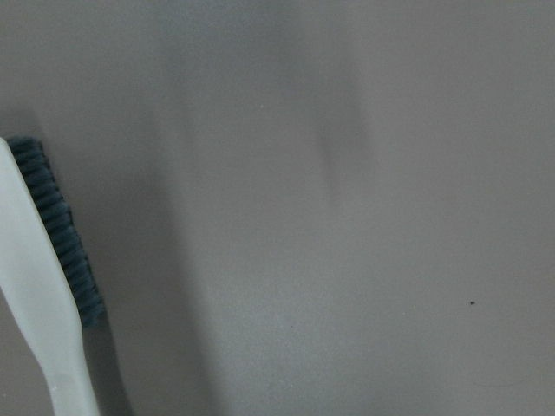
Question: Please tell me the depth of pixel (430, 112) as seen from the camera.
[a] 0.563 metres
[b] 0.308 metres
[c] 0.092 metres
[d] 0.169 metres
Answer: b

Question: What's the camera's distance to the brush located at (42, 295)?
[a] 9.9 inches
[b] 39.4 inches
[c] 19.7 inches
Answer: a

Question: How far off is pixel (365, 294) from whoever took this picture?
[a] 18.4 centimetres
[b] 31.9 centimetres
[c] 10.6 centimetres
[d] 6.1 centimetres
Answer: b

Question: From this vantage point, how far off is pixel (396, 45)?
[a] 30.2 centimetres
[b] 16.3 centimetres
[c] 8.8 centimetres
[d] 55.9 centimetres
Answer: a

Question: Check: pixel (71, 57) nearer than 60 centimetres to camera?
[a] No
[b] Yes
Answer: b

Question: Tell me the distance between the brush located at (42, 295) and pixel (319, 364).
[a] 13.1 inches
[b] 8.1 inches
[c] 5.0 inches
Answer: b

